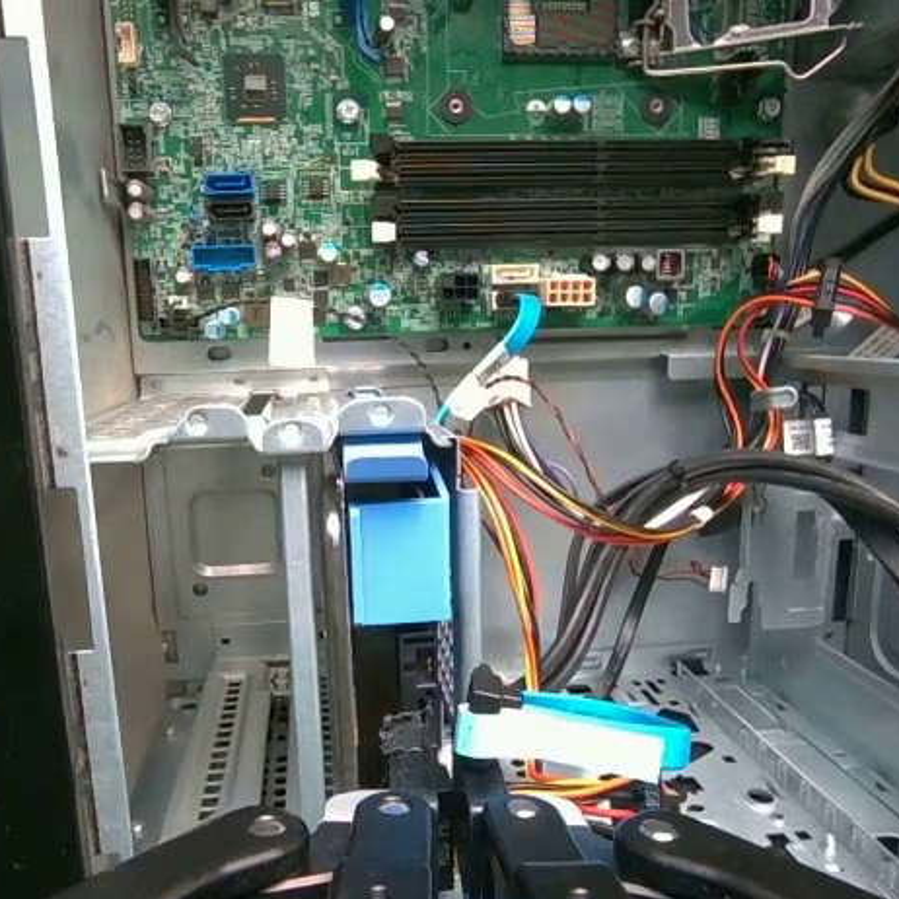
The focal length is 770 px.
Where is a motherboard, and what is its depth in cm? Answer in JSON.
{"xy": [399, 164], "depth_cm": 27.7}
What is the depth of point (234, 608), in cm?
32.4
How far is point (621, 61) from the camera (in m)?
0.283
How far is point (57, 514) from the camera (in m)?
0.142
